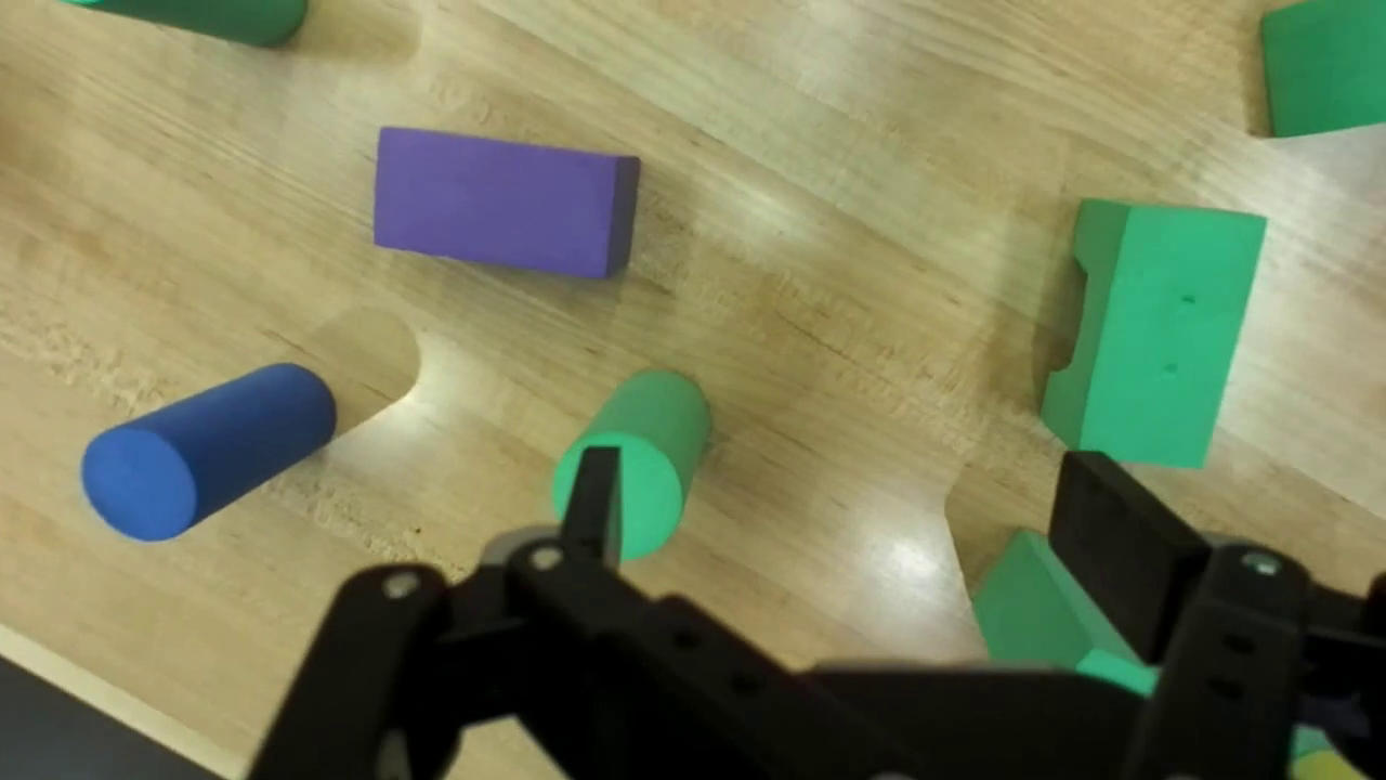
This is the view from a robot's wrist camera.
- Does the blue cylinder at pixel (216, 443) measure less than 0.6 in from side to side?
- No
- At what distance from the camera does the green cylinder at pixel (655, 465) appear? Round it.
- As far as I can tell, the green cylinder at pixel (655, 465) is 9 in from the camera.
